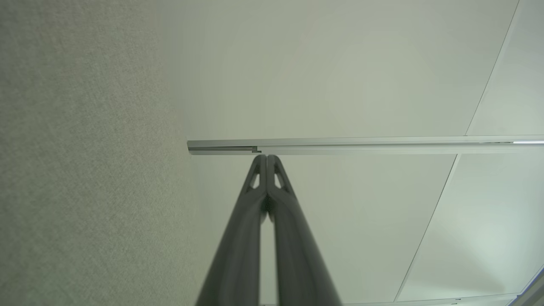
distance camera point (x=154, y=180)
About 281 mm

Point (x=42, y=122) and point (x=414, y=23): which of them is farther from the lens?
Point (x=414, y=23)

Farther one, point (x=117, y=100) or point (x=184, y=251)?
Point (x=184, y=251)

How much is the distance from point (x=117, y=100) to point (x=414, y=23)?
About 656 mm

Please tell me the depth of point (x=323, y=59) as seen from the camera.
About 554 mm

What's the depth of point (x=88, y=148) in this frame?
About 178 mm

